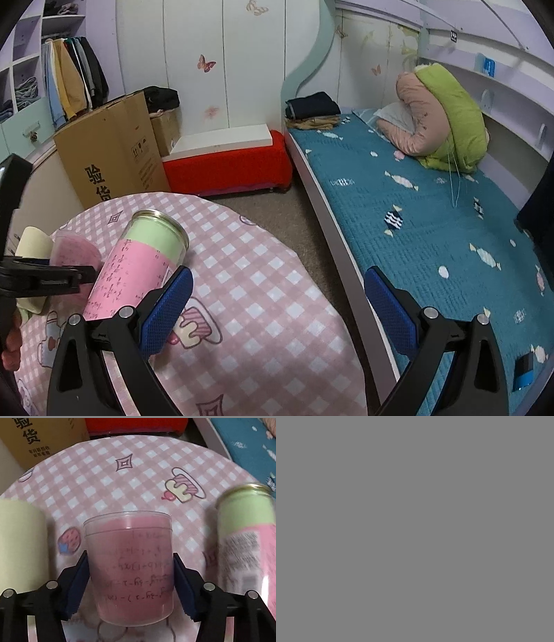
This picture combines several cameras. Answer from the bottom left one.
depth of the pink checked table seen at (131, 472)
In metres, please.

0.185 m

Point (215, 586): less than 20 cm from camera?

Yes

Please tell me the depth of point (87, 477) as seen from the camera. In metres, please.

0.183 m

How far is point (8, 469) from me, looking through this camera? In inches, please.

27.0 in

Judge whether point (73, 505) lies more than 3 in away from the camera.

Yes

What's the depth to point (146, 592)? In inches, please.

3.6 in

